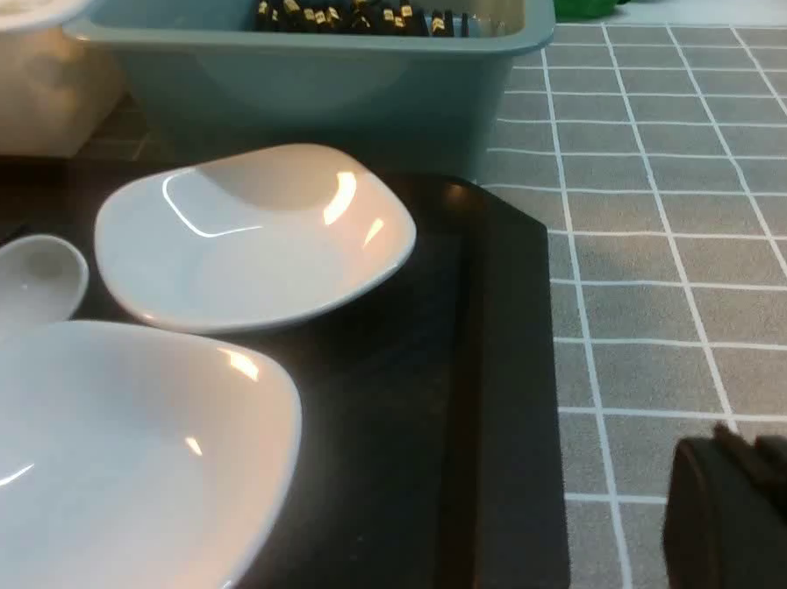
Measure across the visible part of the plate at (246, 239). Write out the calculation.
True size ≈ 12.3 cm
Edge pixels: (102, 276), (403, 206)
Size in pixels = √((403 - 102)² + (276 - 206)²) = 309 px
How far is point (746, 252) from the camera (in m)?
0.375
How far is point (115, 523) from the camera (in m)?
0.253
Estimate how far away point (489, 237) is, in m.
0.332
